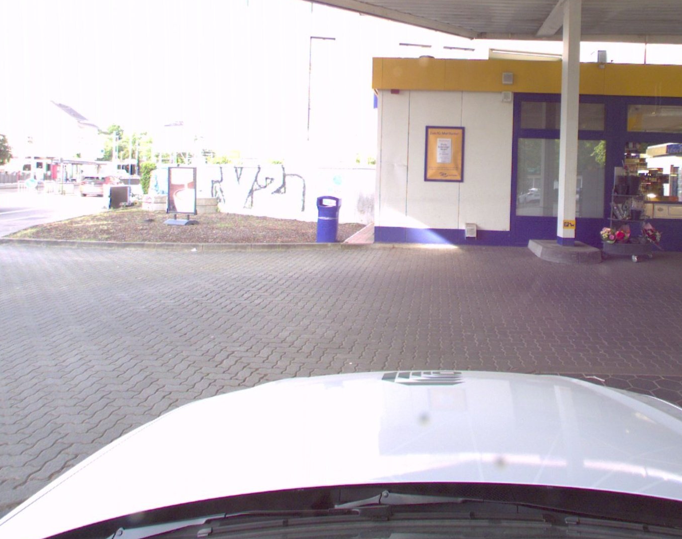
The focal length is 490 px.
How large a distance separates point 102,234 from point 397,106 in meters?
7.51

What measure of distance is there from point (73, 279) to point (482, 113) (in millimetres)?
7302

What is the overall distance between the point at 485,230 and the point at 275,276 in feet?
13.5

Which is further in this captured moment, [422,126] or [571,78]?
[422,126]

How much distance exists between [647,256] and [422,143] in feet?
14.7

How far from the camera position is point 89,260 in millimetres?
9789

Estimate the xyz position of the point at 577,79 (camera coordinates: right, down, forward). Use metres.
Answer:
(4.02, -3.15, 7.42)

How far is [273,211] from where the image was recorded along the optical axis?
56.5 ft

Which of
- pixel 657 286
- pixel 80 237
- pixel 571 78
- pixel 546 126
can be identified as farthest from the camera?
pixel 80 237

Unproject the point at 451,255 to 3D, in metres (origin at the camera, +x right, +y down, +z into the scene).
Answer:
(1.97, -0.23, 8.41)

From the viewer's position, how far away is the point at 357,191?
14237 millimetres

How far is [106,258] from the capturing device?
32.1 ft

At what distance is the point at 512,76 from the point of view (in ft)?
27.3

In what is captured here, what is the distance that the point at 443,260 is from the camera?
7.97m

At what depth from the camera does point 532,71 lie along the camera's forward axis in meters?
8.27

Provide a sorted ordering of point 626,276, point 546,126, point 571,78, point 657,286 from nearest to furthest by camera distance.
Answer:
point 657,286 → point 626,276 → point 571,78 → point 546,126

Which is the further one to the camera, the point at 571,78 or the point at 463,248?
the point at 463,248

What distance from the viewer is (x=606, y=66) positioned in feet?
26.2

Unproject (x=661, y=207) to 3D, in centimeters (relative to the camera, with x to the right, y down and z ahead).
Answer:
(606, -109, 834)

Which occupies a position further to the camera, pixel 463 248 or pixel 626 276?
pixel 463 248

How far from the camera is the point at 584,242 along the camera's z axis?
343 inches

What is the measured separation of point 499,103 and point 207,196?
1407 centimetres

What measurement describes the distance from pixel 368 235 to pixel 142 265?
14.0 ft
